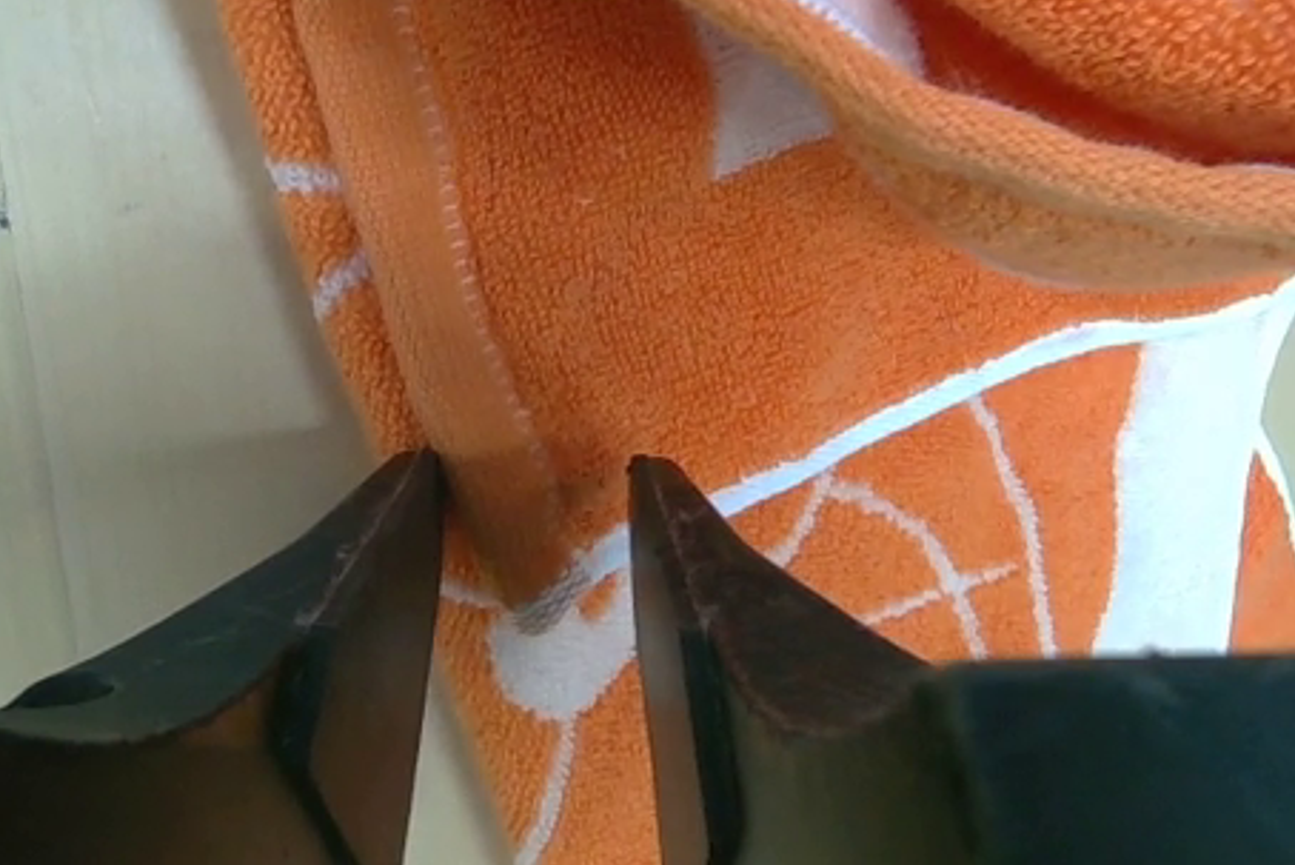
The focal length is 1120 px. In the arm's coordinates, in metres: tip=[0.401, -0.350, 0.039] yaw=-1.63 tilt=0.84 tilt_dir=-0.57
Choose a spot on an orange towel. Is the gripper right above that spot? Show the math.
Orange towel: pixel (908, 75)
Where the gripper would land: (515, 466)
Gap right in the picture ≈ 0.012 m
Gap up in the picture ≈ 0.050 m
Picture right, in the arm's axes = (cos(yaw), sin(yaw)) = (cos(-1.63), sin(-1.63)) = (-0.059, -0.998)
Picture up, in the arm's axes = (-sin(yaw), cos(yaw)) = (0.998, -0.059)
Move = gap right × picture right + gap up × picture up = 0.012 × (-0.059, -0.998) + 0.050 × (0.998, -0.059) = (0.049, -0.015) m
Target = tip + move = (0.401, -0.350) + (0.049, -0.015) = (0.450, -0.365) m
Length of the move = √(0.049² + (-0.015)²) = 0.051 m
Lined up (within 0.02 m)? 0.051 ≥ 0.02, so no
